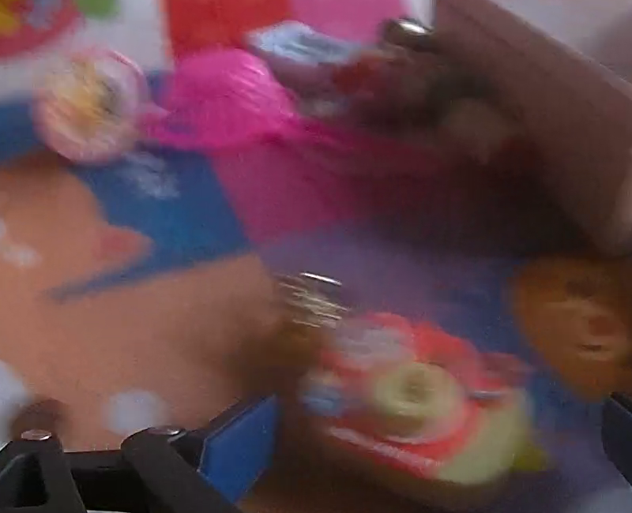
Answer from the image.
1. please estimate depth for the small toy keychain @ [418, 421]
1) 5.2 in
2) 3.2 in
1
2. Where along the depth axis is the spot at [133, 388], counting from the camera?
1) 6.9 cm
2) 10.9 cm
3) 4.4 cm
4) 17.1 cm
4
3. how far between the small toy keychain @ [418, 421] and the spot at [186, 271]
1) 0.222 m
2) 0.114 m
2
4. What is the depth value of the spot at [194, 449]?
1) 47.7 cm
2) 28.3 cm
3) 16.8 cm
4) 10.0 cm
4
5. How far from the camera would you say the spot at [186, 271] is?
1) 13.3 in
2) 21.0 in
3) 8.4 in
3
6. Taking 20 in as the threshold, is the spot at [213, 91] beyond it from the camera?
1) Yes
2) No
2
